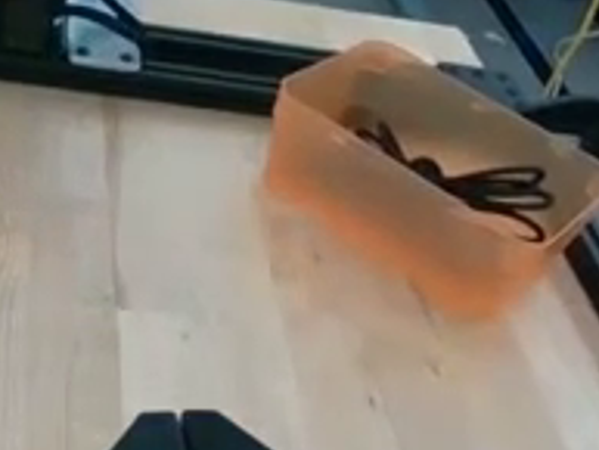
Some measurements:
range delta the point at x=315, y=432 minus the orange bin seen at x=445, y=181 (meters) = -0.148
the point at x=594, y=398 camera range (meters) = 0.599
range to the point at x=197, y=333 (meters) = 0.535
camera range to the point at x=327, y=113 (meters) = 0.676
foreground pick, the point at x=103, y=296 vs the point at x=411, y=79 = point at x=103, y=296
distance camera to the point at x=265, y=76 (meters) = 0.737
